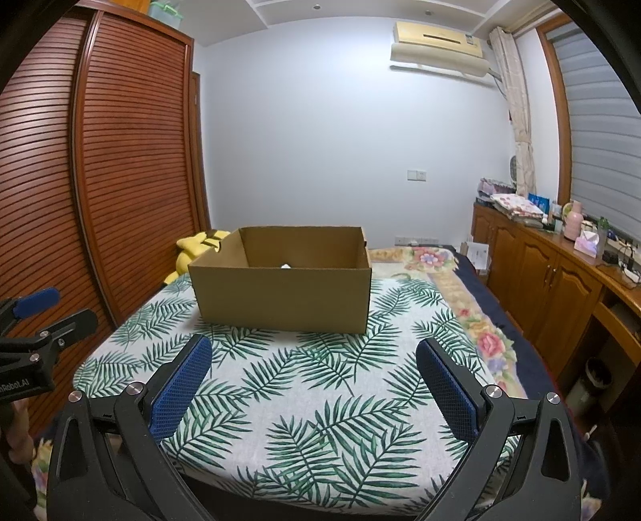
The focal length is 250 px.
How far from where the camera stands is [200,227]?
1314mm

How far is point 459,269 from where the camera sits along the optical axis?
1.19 metres

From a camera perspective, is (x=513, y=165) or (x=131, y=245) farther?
(x=513, y=165)

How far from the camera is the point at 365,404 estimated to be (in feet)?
0.90

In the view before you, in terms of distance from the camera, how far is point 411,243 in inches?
85.19

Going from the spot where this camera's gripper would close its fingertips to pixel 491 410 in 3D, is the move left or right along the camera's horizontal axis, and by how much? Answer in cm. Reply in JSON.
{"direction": "right", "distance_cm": 5.3}

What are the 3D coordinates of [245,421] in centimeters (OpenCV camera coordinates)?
(-8.4, 19.0, 25.1)

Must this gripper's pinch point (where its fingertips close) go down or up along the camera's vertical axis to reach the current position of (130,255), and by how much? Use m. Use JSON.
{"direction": "up", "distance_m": 0.079}

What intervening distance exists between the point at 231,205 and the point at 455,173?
211.8cm

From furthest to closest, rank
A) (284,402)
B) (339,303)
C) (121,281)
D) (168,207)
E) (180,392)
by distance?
(168,207) > (121,281) > (339,303) > (284,402) > (180,392)

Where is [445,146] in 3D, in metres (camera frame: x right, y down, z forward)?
(1.149, -1.046, 1.752)

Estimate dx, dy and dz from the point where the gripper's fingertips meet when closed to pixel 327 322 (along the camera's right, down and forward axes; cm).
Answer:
(2.1, 5.6, 26.9)

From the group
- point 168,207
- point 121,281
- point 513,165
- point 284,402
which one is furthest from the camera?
point 513,165

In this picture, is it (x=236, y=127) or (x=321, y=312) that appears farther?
(x=236, y=127)

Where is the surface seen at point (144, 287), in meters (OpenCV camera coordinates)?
(-0.733, 0.092, 0.882)

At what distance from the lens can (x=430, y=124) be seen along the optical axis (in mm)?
1698

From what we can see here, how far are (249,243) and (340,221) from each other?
65.57 inches

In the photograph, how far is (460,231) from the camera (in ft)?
6.69

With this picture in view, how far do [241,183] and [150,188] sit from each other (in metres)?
1.33

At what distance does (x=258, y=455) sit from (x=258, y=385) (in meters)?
0.11

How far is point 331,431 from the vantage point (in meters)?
0.24

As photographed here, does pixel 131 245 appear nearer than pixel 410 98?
Yes

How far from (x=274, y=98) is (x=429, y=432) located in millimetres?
2333

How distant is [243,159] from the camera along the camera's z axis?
6.734 feet

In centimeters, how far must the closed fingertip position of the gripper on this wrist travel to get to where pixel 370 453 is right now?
19.4

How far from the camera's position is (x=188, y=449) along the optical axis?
0.651 feet

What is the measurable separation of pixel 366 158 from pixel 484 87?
1.46m
